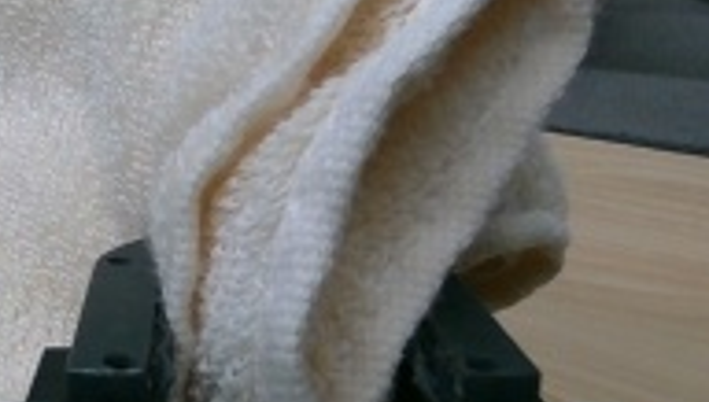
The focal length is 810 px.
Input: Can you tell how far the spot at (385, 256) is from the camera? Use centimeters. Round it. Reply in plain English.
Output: From the viewpoint of this photo, the spot at (385, 256) is 8 cm away.
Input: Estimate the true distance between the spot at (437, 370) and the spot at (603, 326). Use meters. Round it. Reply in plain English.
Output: The spot at (437, 370) and the spot at (603, 326) sit about 0.32 m from each other.
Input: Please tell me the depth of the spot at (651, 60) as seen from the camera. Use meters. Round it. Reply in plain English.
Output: Relative to the camera, the spot at (651, 60) sits at a depth of 1.66 m.
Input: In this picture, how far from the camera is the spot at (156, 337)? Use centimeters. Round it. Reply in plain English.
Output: In this image, the depth of the spot at (156, 337) is roughly 8 cm.
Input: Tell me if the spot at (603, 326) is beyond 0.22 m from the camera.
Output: Yes.
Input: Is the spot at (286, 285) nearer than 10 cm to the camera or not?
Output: Yes.
